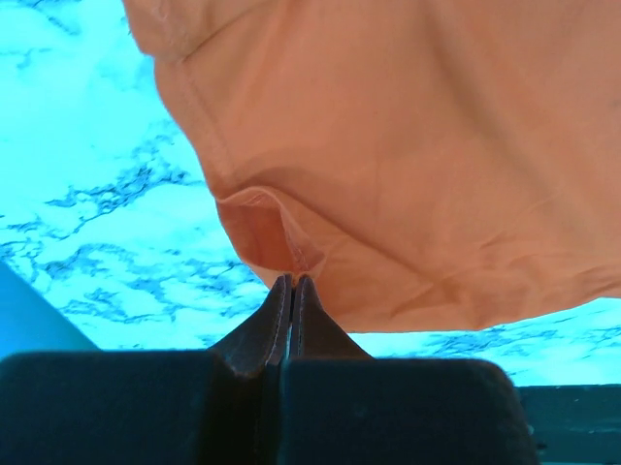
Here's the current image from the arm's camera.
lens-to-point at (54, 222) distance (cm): 24.2
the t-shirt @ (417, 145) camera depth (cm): 17.0
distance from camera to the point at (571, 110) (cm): 15.0
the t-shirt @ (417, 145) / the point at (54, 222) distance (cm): 22.7
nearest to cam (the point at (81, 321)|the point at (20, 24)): point at (20, 24)
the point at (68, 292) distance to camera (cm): 29.2
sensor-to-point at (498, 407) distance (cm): 3.1
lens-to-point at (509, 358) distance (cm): 26.1
